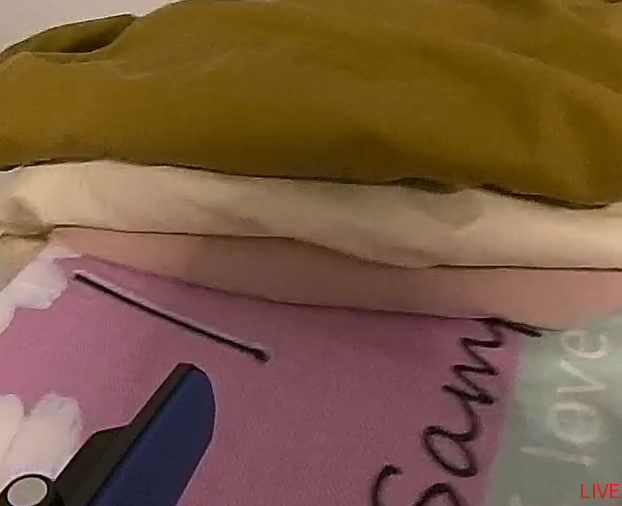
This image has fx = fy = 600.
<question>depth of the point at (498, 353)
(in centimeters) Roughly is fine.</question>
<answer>24</answer>
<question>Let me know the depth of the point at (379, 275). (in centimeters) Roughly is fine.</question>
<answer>24</answer>
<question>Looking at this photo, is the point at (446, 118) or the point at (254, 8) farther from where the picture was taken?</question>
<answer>point at (254, 8)</answer>
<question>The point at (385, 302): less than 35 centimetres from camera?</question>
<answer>yes</answer>
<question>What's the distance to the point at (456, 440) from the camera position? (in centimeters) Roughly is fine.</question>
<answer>21</answer>
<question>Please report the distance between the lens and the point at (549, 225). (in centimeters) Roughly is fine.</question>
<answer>21</answer>
